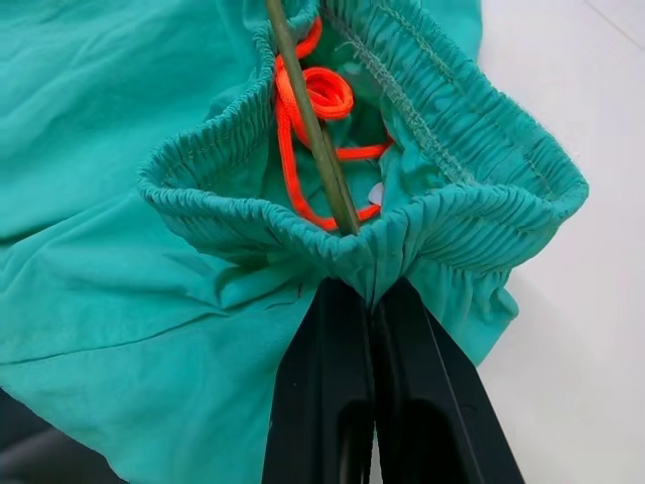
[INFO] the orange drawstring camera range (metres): 0.118
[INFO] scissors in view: no
